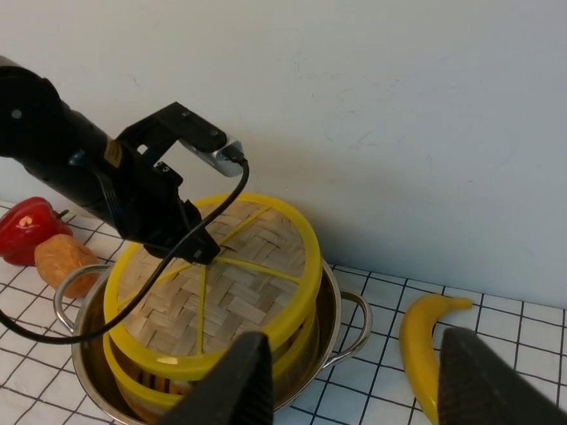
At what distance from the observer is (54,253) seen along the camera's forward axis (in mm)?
761

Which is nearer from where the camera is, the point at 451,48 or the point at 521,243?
the point at 451,48

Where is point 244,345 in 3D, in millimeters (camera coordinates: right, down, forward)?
(-7, 24, 106)

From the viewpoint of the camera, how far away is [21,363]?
0.723m

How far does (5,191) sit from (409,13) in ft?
2.273

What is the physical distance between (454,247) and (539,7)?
0.295 metres

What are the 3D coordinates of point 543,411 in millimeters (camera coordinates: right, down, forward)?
(37, 28, 80)

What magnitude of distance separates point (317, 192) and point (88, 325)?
0.960ft

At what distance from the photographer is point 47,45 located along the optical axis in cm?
69.1

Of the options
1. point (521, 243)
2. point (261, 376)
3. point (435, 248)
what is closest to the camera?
point (261, 376)

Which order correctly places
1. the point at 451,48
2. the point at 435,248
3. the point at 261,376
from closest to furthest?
the point at 261,376, the point at 451,48, the point at 435,248

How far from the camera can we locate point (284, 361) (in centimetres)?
56.0

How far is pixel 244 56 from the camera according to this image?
60.7cm

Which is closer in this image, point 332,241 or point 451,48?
point 451,48

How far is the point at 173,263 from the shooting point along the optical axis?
2.042 feet

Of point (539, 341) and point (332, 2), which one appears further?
point (539, 341)

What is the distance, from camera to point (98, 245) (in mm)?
843

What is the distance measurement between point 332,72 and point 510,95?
0.173 metres

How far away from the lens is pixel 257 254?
61.7 centimetres

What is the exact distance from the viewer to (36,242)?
798mm

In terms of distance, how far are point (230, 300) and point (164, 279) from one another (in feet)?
0.255

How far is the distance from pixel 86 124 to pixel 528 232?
459 mm

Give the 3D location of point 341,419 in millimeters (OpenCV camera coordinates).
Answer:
(60, 216, 603)
